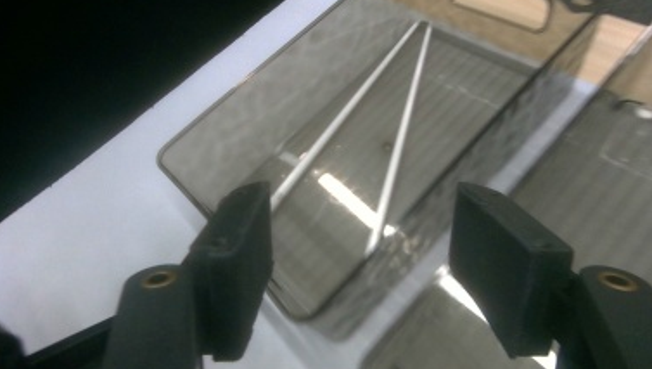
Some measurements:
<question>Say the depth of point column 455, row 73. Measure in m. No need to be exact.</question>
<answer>0.31 m.</answer>
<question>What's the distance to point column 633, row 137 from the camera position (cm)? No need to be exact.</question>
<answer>25 cm.</answer>
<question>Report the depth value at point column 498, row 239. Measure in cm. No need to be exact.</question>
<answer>8 cm.</answer>
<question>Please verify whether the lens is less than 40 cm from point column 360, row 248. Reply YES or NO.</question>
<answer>YES.</answer>
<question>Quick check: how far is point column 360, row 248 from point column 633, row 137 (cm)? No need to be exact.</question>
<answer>20 cm.</answer>
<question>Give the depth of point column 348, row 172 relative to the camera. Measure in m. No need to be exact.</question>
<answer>0.29 m.</answer>
